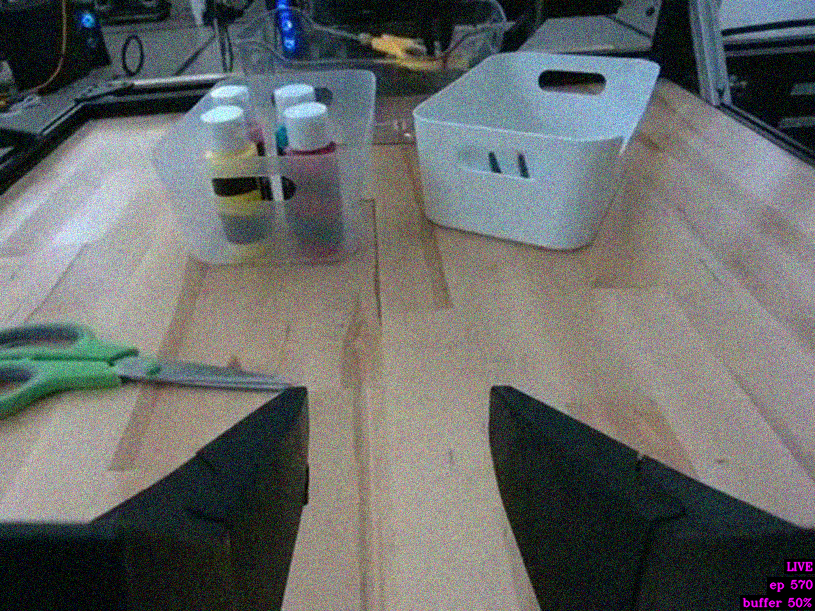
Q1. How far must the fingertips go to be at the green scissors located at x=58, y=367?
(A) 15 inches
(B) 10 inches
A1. B

